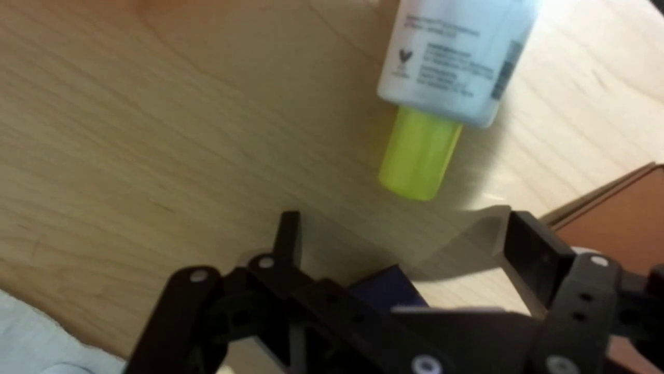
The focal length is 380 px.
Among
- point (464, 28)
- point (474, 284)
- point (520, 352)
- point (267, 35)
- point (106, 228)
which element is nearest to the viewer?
point (520, 352)

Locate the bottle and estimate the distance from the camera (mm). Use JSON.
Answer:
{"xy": [452, 62], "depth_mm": 109}

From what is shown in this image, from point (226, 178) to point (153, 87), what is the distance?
1.63 inches

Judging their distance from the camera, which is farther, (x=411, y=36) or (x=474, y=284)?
(x=474, y=284)

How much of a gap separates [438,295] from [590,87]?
0.351 feet

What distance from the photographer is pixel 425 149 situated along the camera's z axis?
0.395 ft

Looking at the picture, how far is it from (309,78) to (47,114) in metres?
0.095

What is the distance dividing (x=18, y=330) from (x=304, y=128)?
6.35 inches

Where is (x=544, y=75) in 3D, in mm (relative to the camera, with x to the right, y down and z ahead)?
(77, -41, 139)

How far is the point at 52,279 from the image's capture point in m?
0.165

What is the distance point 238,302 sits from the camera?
112 millimetres

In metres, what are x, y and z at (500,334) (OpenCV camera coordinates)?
(0.039, 0.034, 0.088)

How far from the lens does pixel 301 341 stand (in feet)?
0.320

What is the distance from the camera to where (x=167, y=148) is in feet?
0.473

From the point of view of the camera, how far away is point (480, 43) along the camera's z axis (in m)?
0.109

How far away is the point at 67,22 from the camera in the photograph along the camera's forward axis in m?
0.125

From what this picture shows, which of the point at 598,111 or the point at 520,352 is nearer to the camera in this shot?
the point at 520,352

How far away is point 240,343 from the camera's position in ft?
0.610
